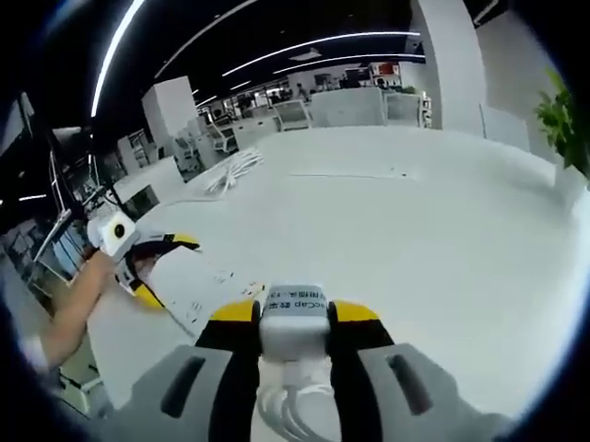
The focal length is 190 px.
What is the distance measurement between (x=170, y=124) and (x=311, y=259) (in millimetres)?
4687

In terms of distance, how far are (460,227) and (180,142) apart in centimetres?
475.1

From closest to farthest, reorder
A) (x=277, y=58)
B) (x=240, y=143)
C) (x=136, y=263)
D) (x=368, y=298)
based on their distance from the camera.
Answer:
(x=368, y=298)
(x=136, y=263)
(x=240, y=143)
(x=277, y=58)

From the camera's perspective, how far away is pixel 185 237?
295mm

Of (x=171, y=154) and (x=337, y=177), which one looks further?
(x=171, y=154)

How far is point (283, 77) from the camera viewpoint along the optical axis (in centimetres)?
389.2

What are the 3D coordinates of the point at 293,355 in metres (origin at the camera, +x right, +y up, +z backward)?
(0.000, -0.071, -0.082)

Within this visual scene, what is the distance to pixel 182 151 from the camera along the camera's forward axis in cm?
371.5

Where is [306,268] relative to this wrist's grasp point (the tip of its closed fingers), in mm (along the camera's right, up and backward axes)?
(4, -3, -99)

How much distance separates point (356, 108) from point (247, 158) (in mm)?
837

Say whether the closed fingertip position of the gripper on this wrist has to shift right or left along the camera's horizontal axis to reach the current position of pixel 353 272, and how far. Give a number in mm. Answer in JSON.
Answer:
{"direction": "right", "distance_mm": 56}

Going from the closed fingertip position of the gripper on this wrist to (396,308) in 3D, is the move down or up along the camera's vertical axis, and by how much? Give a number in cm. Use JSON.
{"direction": "down", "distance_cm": 3.2}

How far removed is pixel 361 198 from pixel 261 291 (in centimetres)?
23.3

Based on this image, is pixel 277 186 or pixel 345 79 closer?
pixel 277 186

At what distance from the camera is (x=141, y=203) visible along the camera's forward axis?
159.9cm

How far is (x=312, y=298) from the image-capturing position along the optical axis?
0.103 m

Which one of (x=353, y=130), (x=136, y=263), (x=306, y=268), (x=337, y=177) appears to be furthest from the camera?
(x=353, y=130)

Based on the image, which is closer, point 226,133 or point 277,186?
point 277,186

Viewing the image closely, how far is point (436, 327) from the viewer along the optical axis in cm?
12.3

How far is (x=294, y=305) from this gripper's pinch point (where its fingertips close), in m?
0.035

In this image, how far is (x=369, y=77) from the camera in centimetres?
339.8

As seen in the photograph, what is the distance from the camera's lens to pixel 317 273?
0.712ft

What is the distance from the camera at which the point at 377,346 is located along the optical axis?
61 millimetres

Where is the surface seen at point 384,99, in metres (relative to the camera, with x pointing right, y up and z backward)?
(0.988, 1.302, -1.657)

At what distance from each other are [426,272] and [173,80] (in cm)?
525.5

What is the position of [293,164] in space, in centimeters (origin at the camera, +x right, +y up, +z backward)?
(-0.1, 15.4, -53.0)

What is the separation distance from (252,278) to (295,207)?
175 millimetres
